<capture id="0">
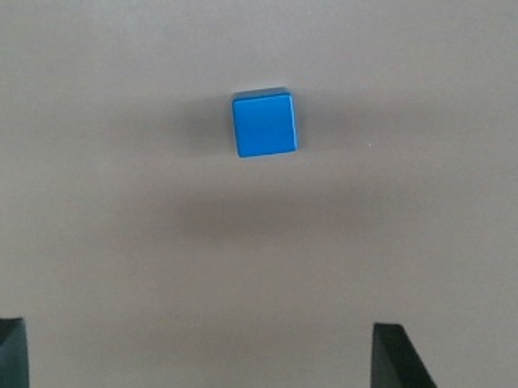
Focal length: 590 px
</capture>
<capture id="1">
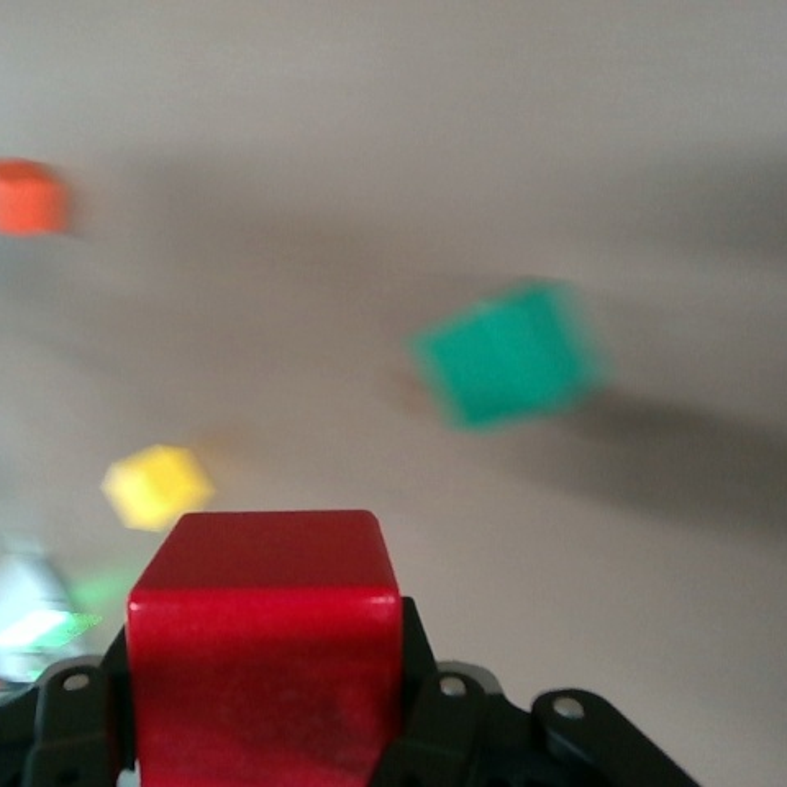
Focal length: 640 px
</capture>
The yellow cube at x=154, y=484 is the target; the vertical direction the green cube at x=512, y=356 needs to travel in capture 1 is down.
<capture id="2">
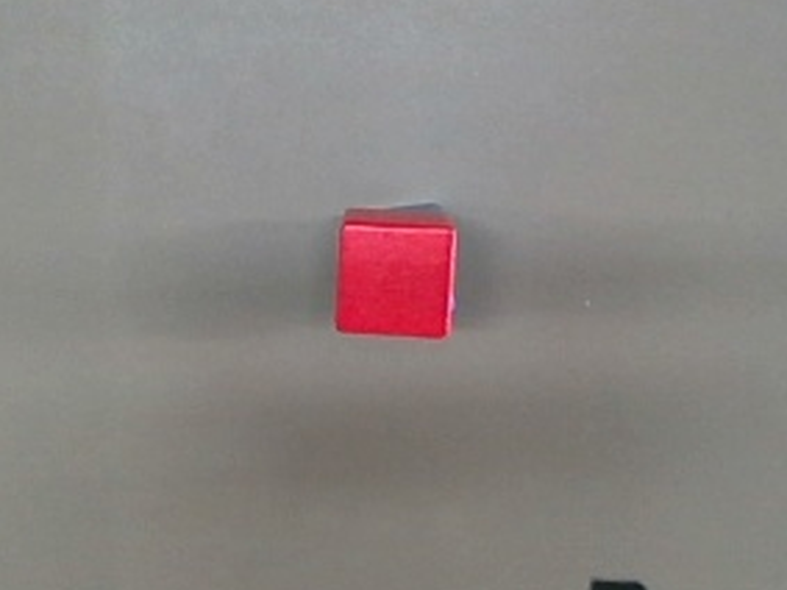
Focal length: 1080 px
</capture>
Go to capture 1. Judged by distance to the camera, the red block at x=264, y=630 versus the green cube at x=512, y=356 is closer.
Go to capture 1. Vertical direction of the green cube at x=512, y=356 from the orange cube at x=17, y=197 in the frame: down
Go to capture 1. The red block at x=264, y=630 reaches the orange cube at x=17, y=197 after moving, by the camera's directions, 10.3 inches to the left, 8.7 inches up and 17.3 inches forward.
